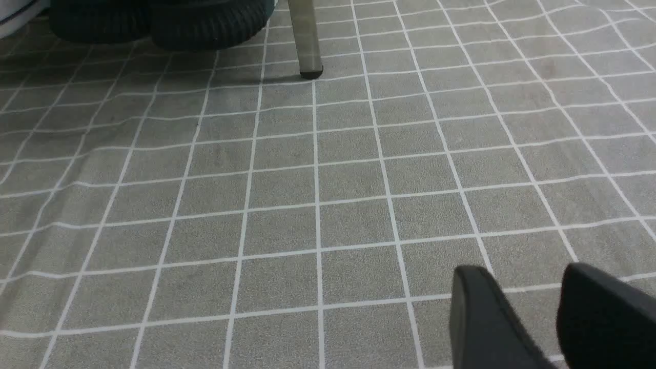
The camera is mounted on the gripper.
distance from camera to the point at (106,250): 0.301 meters
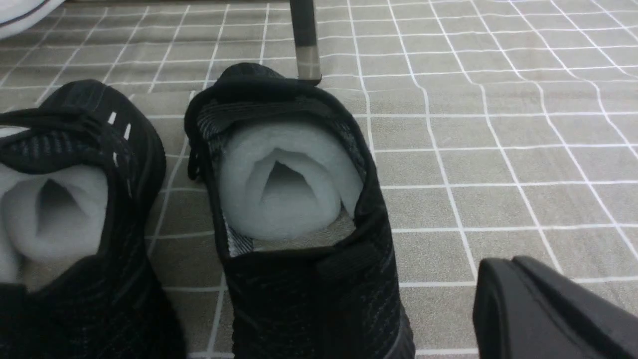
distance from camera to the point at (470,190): 0.308 meters
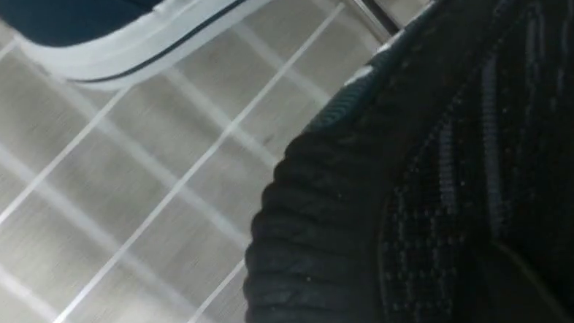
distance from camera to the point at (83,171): 0.302 meters
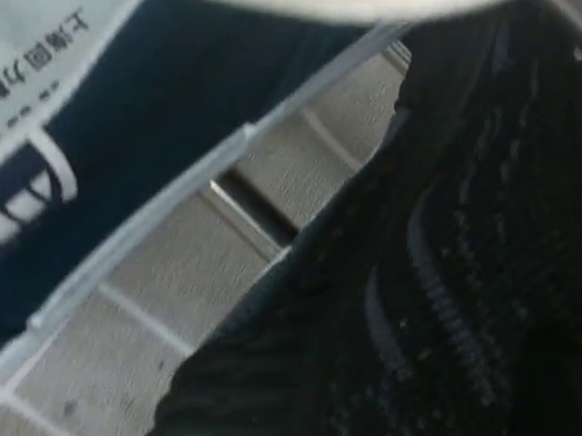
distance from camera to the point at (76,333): 0.294 meters
